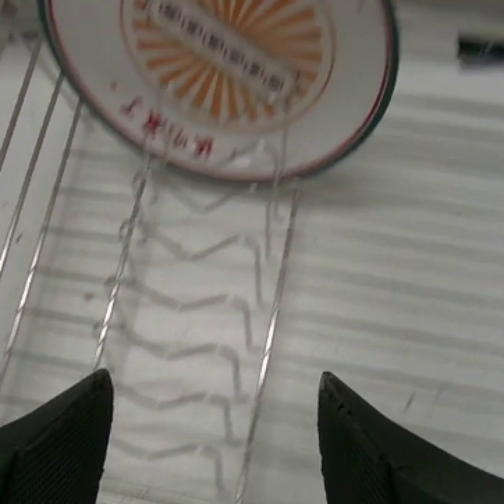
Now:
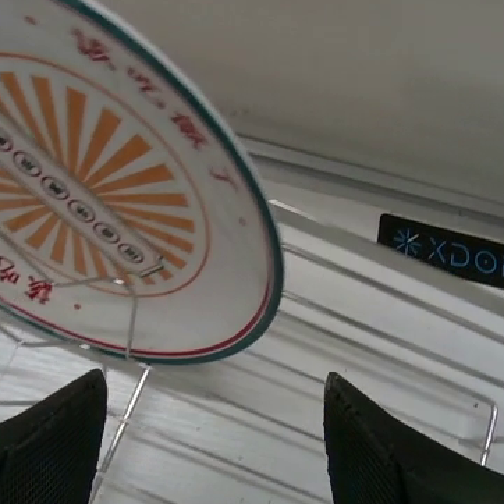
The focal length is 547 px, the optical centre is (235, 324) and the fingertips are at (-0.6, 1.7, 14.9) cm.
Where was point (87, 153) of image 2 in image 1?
out of view
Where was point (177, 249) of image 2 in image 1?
[310, 63]
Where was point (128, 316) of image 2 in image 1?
[274, 146]
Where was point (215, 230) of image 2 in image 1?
[339, 30]
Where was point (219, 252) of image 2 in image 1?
[343, 50]
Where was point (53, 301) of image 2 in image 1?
[215, 152]
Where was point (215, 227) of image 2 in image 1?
[338, 27]
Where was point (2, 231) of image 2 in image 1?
[172, 102]
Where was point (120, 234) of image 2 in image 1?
[264, 66]
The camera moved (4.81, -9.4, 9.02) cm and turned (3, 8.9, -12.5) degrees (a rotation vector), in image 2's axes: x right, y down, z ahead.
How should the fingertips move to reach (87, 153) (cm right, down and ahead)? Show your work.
In image 1: out of view, so can't triangulate
Depth: about 20.6 cm
Right of the camera = (x - centre x) * depth / focal length = (87 - 235) * 20.6 / 547 = -5.6 cm
Down from the camera = (y - centre y) * depth / focal length = (153 - 324) * 20.6 / 547 = -6.4 cm
Offset = (right, down, depth) - fingertips = (-5.6, -6.4, 20.6) - (-0.6, 1.7, 14.9) = (-5.0, -8.1, 5.7) cm
Would closing now pinch that exact spot? no
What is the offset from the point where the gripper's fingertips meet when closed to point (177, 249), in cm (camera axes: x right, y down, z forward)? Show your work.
In image 1: (310, 63)
Lens distortion: small
Without the rotation = (310, 63) rotated by (-3, -8.9, 12.5) degrees = (274, 113)
Disparity in y = 113 - 249 = -136 px
Pixels from centre = 113 - 324 = -211 px
Depth = (focal length * move down - pixels from centre * move ahead) / disparity = (547 * (-9.4) - (-211) * 9.02) / (-136) = (-5141.8 - (-1903.22)) / (-136) = -3238.58 / (-136) = 23.8 cm
Right of the camera = (x - centre x) * depth / focal length = (177 - 235) * 23.8 / 547 = -2.5 cm
Down from the camera = (y - centre y) * depth / focal length = (249 - 324) * 23.8 / 547 = -3.3 cm
Offset = (right, down, depth) - fingertips = (-2.5, -3.3, 23.8) - (-0.6, 1.7, 14.9) = (-1.9, -5.0, 8.9) cm
Would closing now pinch that exact spot? no
